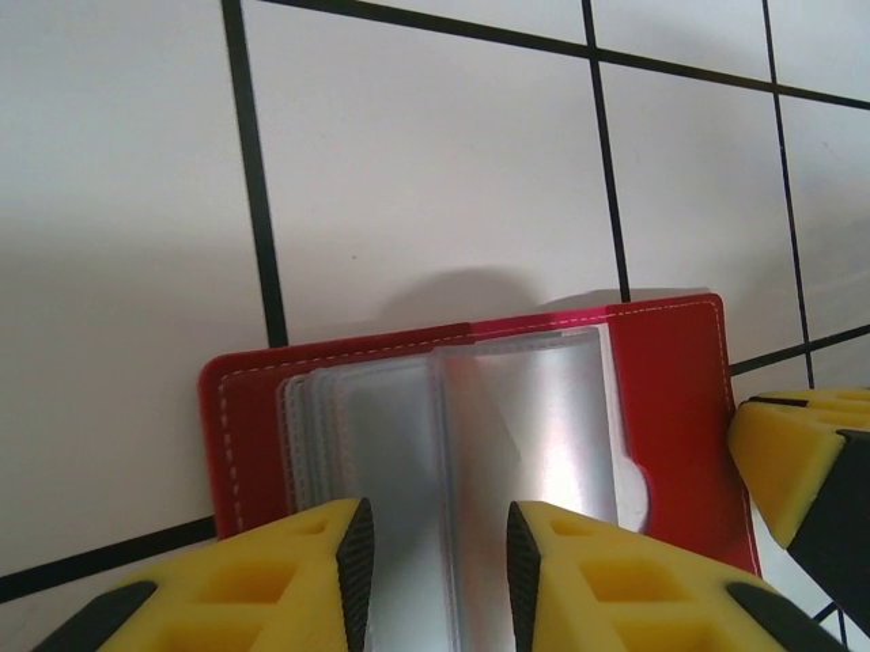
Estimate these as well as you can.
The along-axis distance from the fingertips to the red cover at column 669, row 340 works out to seven centimetres.
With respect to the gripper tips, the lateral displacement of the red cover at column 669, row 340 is seven centimetres right.
